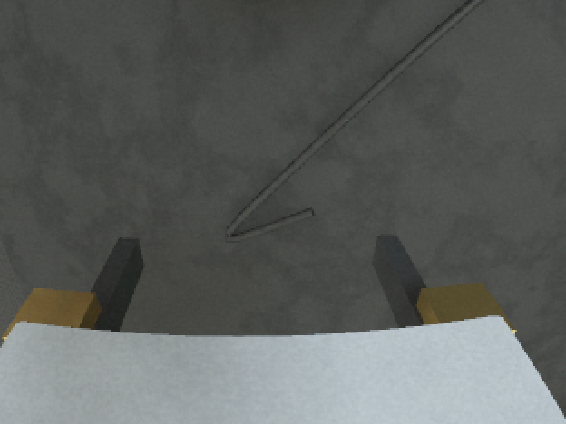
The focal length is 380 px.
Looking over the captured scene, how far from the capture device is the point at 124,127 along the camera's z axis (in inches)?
7.21

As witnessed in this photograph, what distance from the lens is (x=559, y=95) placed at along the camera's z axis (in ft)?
0.438

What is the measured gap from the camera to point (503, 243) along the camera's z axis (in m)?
0.172

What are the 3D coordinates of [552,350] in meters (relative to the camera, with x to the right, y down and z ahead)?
(0.180, 0.093, 0.199)

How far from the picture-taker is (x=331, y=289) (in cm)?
20.5

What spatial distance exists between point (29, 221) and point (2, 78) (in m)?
0.105

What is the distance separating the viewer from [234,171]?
0.600 ft

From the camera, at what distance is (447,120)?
0.152 m

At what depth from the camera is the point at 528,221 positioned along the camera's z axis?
16.4 cm

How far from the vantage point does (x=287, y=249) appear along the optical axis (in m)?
0.198

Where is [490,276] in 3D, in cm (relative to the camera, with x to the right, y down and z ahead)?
(11.2, 3.5, 18.2)

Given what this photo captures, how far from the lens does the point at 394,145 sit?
0.531 ft

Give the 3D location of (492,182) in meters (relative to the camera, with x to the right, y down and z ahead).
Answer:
(0.098, -0.013, 0.159)
